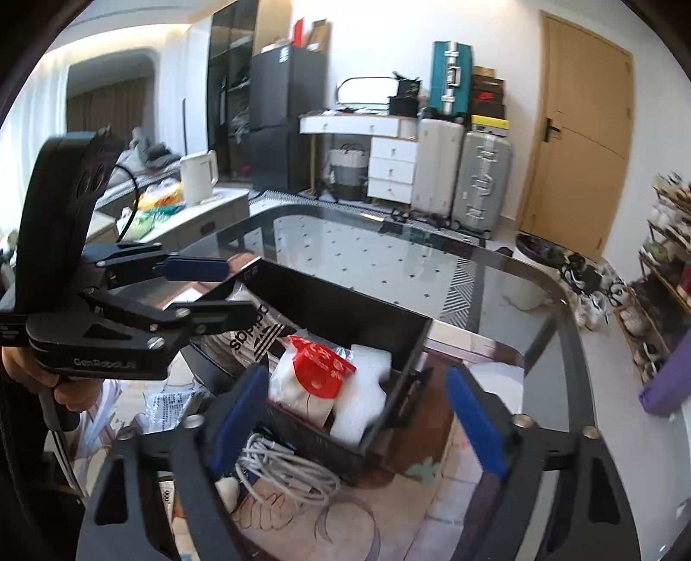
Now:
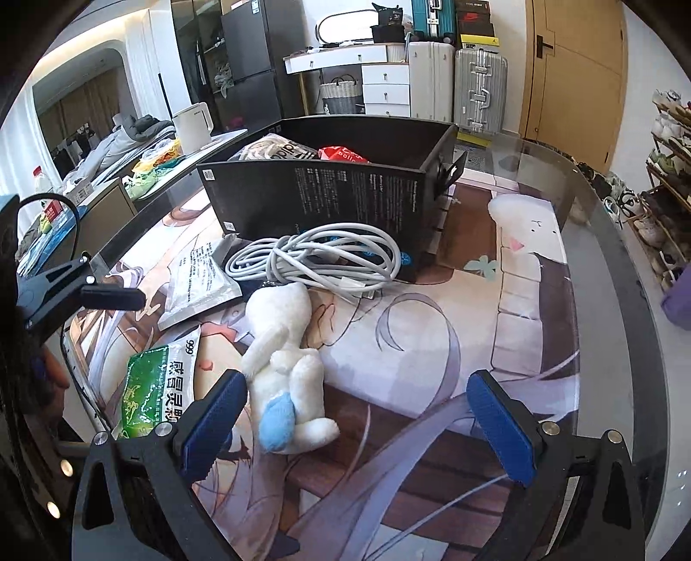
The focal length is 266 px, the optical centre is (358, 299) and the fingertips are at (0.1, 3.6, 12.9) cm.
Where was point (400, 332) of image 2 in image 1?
[333, 529]
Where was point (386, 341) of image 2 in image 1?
[321, 534]
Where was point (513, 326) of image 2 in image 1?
[434, 530]
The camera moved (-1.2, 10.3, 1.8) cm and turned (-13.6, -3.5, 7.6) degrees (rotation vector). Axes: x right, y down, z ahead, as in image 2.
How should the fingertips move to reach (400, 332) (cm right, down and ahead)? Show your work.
Same point in image 1: (333, 529)
Lens distortion: too large to triangulate
Depth by eye ≈ 14.3 cm
Right of the camera = (x - centre x) × depth / focal length = (400 - 358) × 14.3 / 266 = 2.3 cm
Down from the camera = (y - centre y) × depth / focal length = (332 - 299) × 14.3 / 266 = 1.8 cm
Offset = (right, down, depth) - fingertips = (2.3, 1.8, 14.3) - (0.1, 3.6, 12.9) = (2.2, -1.8, 1.4) cm
Would closing now pinch that exact spot? no
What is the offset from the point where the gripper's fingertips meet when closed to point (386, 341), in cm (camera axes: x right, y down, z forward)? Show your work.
Same point in image 1: (321, 534)
Lens distortion: too large to triangulate
Depth by eye ≈ 14.0 cm
Right of the camera = (x - centre x) × depth / focal length = (386 - 358) × 14.0 / 266 = 1.5 cm
Down from the camera = (y - centre y) × depth / focal length = (341 - 299) × 14.0 / 266 = 2.2 cm
Offset = (right, down, depth) - fingertips = (1.5, 2.2, 14.0) - (0.1, 3.6, 12.9) = (1.4, -1.4, 1.1) cm
Would closing now pinch that exact spot? maybe
